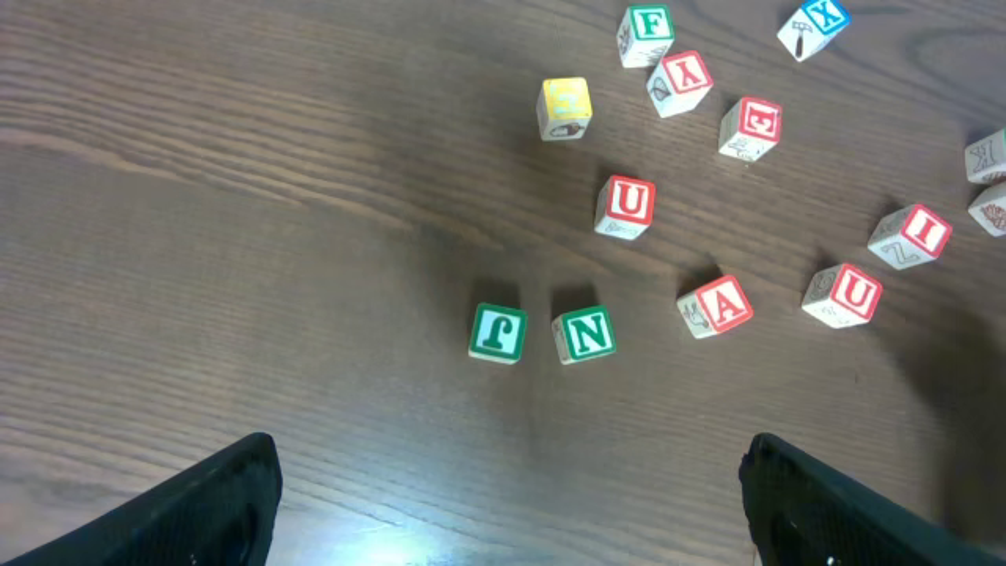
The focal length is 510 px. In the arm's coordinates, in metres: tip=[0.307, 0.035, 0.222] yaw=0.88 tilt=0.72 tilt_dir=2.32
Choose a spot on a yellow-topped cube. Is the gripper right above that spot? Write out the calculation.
Yellow-topped cube: pixel (563, 107)
Going straight down, the gripper lands at: (460, 432)
Offset right in the image ≈ 0.063 m
Offset up in the image ≈ 0.213 m
Image right, in the arm's axes = (cos(yaw), sin(yaw)) = (cos(0.88), sin(0.88)) = (0.637, 0.771)
Image up, in the arm's axes = (-sin(yaw), cos(yaw)) = (-0.771, 0.637)
Move = offset right * image right + offset up * image up = 0.063 * (0.637, 0.771) + 0.213 * (-0.771, 0.637) = (-0.124, 0.184) m
Target = tip + move = (0.307, 0.035) + (-0.124, 0.184) = (0.183, 0.219) m
Length of the move = sqrt((-0.124)^2 + 0.184^2) = 0.222 m
Lined up (within 0.02 m)? 0.222 >= 0.02, so no
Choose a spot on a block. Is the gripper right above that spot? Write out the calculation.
Block: pixel (909, 238)
Going straight down, the gripper lands at: (460, 432)
Offset right in the image ≈ 0.300 m
Offset up in the image ≈ 0.128 m
Image right, in the arm's axes = (cos(yaw), sin(yaw)) = (cos(0.88), sin(0.88)) = (0.637, 0.771)
Image up, in the arm's axes = (-sin(yaw), cos(yaw)) = (-0.771, 0.637)
Move = offset right * image right + offset up * image up = 0.300 * (0.637, 0.771) + 0.128 * (-0.771, 0.637) = (0.092, 0.313) m
Target = tip + move = (0.307, 0.035) + (0.092, 0.313) = (0.399, 0.348) m
Length of the move = sqrt(0.092^2 + 0.313^2) = 0.326 m
Lined up (within 0.02 m)? 0.326 >= 0.02, so no
